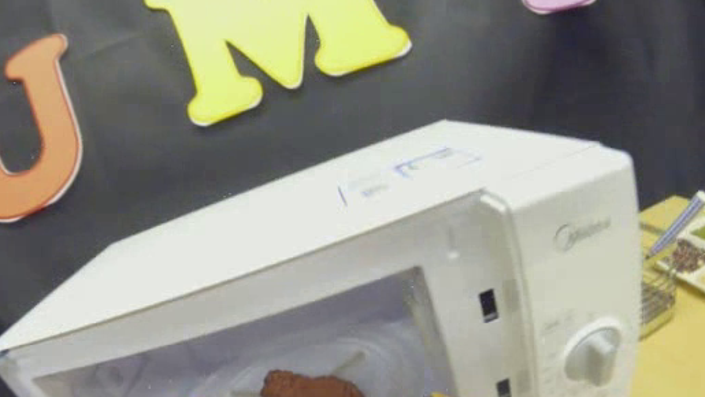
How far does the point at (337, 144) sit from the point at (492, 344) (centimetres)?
45.2
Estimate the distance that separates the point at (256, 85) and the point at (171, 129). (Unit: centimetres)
14.7
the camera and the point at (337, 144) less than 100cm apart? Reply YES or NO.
YES
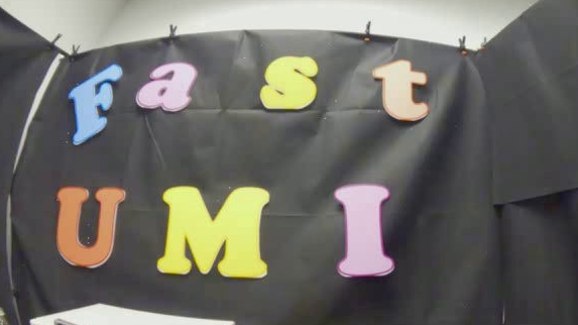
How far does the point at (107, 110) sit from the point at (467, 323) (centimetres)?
150.7
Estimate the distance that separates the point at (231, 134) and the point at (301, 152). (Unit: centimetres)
24.9
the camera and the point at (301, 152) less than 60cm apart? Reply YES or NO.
NO
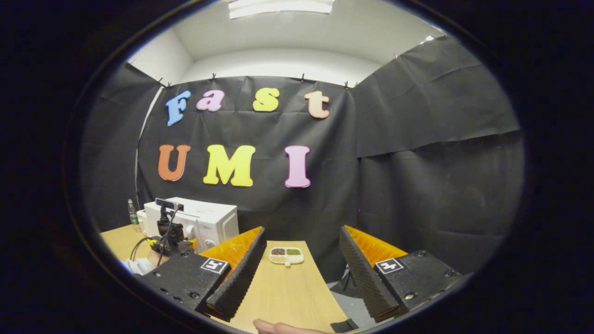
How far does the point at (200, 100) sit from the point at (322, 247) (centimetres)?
159.7
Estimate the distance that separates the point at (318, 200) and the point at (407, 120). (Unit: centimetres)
79.7
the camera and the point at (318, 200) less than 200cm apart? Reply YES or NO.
YES
